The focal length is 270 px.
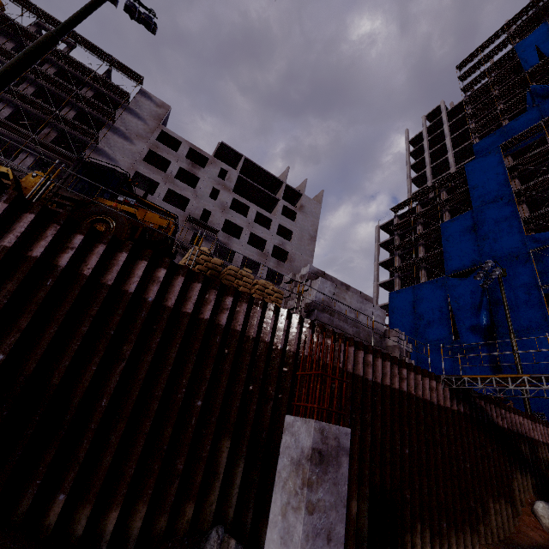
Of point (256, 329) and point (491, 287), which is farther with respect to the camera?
point (491, 287)

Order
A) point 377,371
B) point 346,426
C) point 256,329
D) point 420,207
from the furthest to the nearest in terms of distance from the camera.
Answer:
point 420,207 > point 377,371 > point 346,426 > point 256,329

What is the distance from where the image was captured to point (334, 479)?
124 inches

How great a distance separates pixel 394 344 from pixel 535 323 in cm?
2103

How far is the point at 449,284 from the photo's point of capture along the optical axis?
32031 millimetres

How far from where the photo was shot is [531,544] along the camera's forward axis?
1102 centimetres

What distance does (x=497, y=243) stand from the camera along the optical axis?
2948 centimetres

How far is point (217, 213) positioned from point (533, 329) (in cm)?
3575

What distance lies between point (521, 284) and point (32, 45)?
1431 inches

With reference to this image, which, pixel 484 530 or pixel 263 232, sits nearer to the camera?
pixel 484 530

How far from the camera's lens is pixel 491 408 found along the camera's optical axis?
1391cm

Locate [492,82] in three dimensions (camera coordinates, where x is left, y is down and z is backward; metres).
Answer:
(-35.81, -31.45, -45.03)

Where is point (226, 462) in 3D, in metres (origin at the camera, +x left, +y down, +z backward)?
(1.18, 4.57, -6.66)

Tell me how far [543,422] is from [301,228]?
1382 inches

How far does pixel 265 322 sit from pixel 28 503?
604 cm

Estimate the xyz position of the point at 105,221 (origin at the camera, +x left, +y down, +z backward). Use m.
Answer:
(5.62, -1.76, -9.15)

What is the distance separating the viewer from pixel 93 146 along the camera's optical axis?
31.3m

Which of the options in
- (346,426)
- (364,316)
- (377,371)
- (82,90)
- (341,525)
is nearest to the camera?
(341,525)

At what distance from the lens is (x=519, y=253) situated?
1077 inches

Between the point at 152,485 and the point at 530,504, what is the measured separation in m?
17.3

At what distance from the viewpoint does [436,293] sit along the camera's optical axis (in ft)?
109

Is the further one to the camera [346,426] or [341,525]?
[346,426]

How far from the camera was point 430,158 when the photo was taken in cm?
5262
